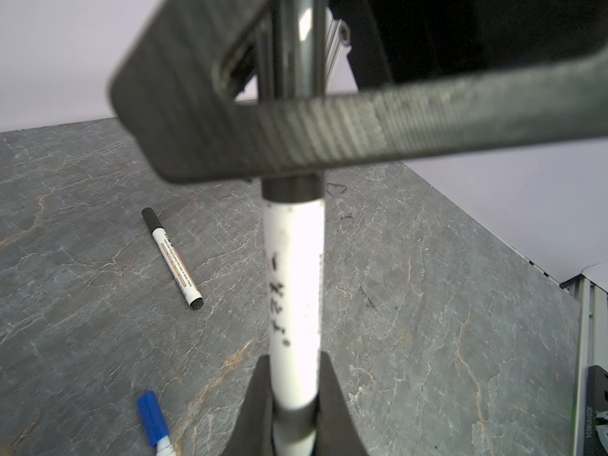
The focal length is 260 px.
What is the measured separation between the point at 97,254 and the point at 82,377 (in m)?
0.12

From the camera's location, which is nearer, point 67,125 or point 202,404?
point 202,404

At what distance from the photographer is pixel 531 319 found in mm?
417

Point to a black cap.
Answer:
[291, 189]

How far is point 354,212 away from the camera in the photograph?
1.449 ft

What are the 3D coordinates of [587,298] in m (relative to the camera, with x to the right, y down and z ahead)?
(0.512, 0.119, 0.501)

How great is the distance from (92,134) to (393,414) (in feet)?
1.69

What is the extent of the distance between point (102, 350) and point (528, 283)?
0.62 meters

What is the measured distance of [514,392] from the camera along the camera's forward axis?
32.7cm

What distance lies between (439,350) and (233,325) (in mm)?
252

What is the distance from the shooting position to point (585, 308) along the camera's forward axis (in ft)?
1.57

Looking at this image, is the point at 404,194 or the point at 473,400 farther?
the point at 404,194

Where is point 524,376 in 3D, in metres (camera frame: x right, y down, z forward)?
(0.279, 0.177, 0.347)

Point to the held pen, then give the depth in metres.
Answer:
[295, 276], 0.051 metres

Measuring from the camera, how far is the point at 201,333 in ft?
0.82

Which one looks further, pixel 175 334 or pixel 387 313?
pixel 387 313

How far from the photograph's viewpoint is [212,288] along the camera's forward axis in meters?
0.28

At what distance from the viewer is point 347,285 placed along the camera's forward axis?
1.127 feet

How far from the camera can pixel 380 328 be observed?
1.051 feet
